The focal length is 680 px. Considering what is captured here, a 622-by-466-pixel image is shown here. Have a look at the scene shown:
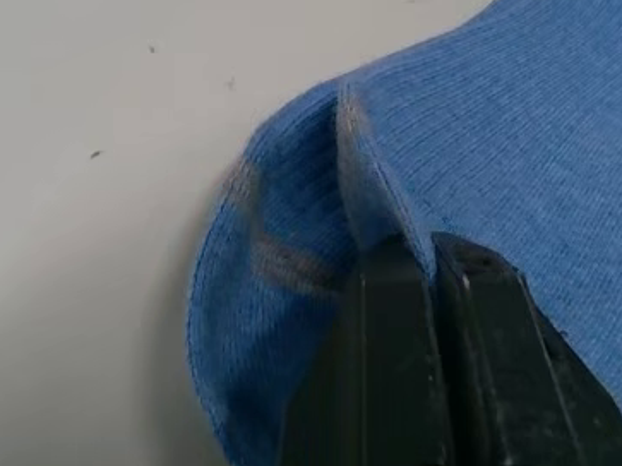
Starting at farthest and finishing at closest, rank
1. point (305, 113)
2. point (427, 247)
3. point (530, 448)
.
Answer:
point (305, 113), point (427, 247), point (530, 448)

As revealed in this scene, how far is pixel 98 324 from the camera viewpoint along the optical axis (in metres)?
0.106

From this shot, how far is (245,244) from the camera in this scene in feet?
0.358

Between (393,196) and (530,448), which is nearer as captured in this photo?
(530,448)

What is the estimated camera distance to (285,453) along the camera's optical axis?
63 mm

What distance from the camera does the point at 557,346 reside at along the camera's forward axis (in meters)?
0.070

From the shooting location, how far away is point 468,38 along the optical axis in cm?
15.0

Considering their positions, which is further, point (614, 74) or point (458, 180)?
point (614, 74)

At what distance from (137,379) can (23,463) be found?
0.059ft

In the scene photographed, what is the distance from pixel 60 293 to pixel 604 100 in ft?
0.398

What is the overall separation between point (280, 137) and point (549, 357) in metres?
0.061

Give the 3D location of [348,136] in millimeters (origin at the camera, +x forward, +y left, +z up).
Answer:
(107, -6, 15)

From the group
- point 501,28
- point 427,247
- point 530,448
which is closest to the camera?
point 530,448

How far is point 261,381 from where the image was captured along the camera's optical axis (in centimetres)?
10.2

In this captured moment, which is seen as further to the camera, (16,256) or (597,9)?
(597,9)

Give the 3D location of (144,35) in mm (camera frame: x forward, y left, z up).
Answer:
(137, 34, 40)

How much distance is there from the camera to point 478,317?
0.234 feet

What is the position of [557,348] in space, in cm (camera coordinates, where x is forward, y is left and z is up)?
(7.0, -2.6, -1.2)

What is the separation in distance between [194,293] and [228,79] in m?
0.050

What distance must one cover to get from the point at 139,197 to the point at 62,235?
0.014 m

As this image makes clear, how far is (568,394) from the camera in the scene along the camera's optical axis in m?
0.065

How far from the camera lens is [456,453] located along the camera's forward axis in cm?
6.5

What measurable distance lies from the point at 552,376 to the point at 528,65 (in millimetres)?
103
